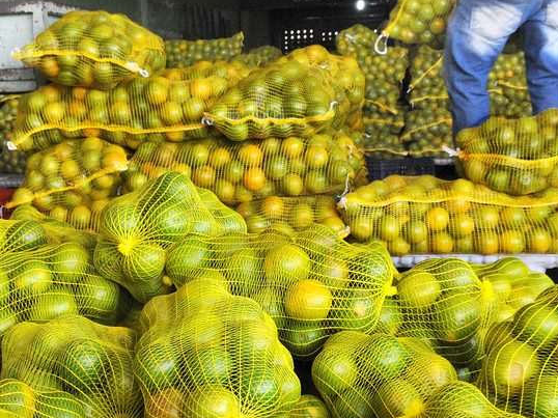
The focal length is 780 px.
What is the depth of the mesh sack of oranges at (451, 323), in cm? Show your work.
Edge pixels: (458, 259), (458, 371)
Actual size ≈ 27.6 cm
Size in pixels = 371 - 259 = 112 px
Depth = focal length * actual size / size in pixels = 780 * 27.6 / 112 = 192.2 cm
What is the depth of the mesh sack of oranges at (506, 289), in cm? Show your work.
Edge pixels: (491, 307), (554, 284)
Actual size ≈ 19.0 cm
Size in pixels = sqrt((554 - 491)^2 + (307 - 284)^2) = 67 px
Depth = focal length * actual size / size in pixels = 780 * 19.0 / 67 = 221.2 cm
